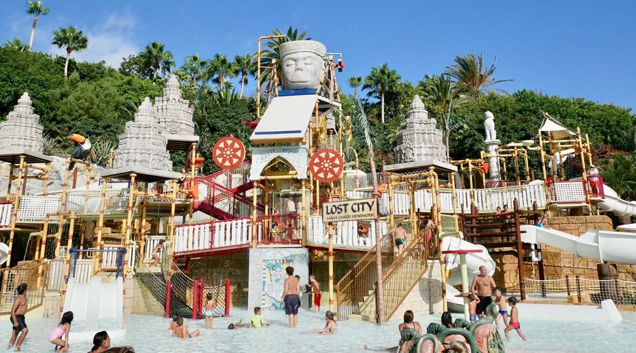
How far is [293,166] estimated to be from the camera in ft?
56.8

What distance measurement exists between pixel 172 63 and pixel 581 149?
148 feet

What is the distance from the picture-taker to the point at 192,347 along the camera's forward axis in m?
9.80

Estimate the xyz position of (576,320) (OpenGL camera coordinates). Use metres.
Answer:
(7.18, -3.99, -13.23)

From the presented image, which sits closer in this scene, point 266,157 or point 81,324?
point 81,324

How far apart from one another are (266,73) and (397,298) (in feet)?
111

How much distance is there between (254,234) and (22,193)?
48.4 ft

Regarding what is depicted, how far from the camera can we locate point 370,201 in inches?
451

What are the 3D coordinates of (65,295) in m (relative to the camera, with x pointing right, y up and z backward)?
(-7.81, -3.66, -14.71)

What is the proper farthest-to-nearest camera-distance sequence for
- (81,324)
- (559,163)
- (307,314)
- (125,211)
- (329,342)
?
(559,163), (125,211), (307,314), (81,324), (329,342)

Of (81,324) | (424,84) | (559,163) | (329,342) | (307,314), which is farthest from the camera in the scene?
(424,84)

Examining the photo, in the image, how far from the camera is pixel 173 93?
76.3ft

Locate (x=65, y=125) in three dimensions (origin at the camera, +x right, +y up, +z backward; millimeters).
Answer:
(-21602, 4373, -40688)

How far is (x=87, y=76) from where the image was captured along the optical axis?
51406 millimetres

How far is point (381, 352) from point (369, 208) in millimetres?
3664

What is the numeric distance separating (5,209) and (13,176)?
9.82 feet

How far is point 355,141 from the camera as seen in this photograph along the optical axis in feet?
143

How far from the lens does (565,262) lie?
1955cm

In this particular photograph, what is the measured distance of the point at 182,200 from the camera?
21.8m

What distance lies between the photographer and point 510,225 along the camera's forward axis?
1808 cm

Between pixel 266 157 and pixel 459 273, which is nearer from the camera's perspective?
pixel 459 273

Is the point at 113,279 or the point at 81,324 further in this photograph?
the point at 113,279

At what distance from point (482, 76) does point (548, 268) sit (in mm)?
33870
